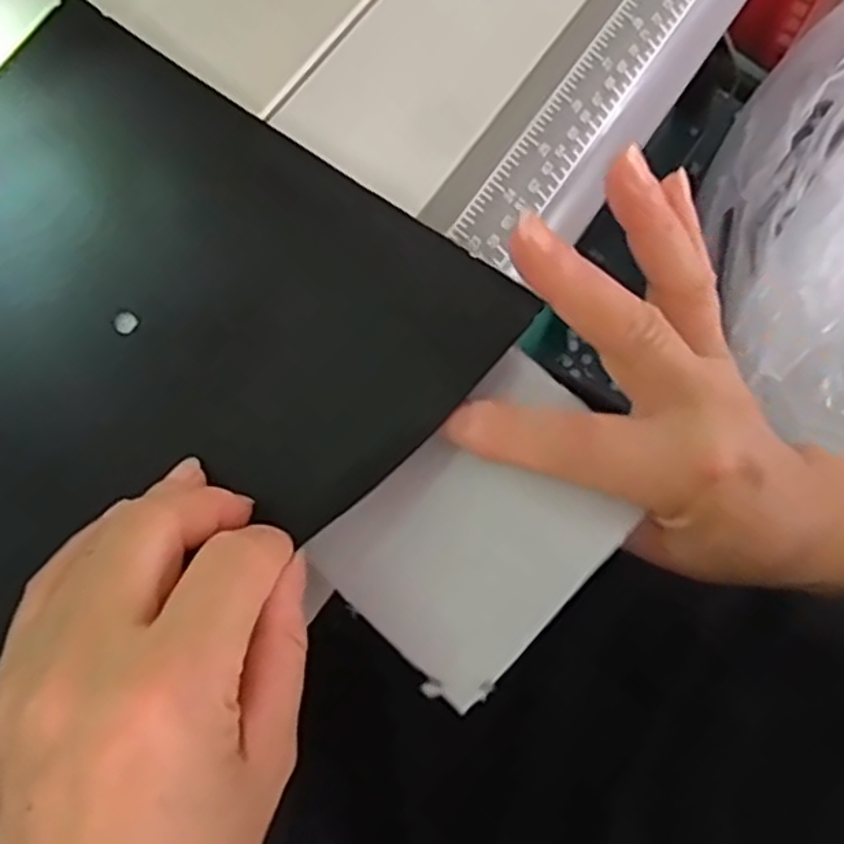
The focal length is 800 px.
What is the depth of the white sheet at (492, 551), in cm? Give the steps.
Endpoints: (356, 612), (579, 398)
Physical size ≈ 9.7 cm
Apparent size = √((579 - 356)² + (612 - 398)²) = 309 px
Distance from the camera = focal length · physical size / apparent size = 800 · 9.7 / 309 = 25.1 cm
